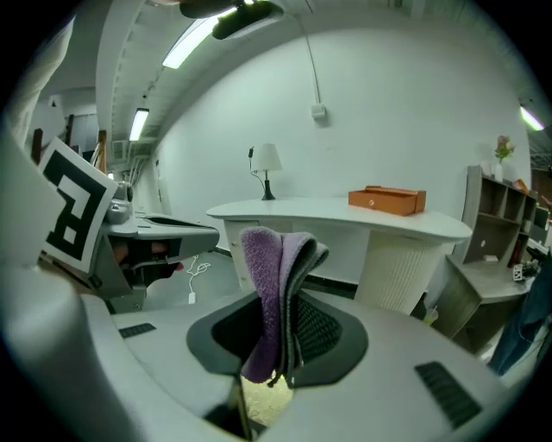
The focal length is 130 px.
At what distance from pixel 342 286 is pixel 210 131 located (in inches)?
79.60

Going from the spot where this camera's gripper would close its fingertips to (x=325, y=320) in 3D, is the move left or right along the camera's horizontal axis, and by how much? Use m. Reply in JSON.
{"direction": "right", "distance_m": 0.034}

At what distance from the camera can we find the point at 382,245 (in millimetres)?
347

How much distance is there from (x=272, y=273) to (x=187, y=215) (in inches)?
96.76

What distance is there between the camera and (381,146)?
1.859 feet

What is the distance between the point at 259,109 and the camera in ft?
2.787

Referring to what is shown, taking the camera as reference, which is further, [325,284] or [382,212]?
[325,284]

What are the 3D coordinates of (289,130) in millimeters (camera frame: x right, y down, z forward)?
(83, -667, 806)

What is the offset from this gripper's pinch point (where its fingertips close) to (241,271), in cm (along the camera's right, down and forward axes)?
(-19.1, 20.8, 58.0)

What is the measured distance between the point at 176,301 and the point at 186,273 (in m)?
0.458

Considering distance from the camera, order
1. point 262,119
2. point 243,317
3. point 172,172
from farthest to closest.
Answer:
point 172,172
point 262,119
point 243,317

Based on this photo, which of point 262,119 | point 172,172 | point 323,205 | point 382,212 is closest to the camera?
point 382,212

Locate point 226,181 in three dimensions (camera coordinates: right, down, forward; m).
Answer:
(-0.528, -0.441, 1.254)

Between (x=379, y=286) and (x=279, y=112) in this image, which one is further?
(x=279, y=112)

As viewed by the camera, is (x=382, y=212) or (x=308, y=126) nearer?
(x=382, y=212)

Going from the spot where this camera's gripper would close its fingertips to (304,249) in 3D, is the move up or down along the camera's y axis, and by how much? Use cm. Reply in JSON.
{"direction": "up", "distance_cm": 3.4}

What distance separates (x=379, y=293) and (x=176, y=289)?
1610 mm

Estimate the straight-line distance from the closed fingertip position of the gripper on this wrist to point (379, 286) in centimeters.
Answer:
47.7

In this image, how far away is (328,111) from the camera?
645 millimetres

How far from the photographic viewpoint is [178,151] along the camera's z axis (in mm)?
1645

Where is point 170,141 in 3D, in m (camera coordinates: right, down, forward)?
(-1.982, -1.542, 1.751)

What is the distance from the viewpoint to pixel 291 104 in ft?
2.406

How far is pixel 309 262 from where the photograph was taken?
9.6 cm

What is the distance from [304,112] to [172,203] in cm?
288.0

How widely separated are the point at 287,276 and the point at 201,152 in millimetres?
1819

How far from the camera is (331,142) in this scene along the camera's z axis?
70.6 centimetres

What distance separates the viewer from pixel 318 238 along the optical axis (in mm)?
942
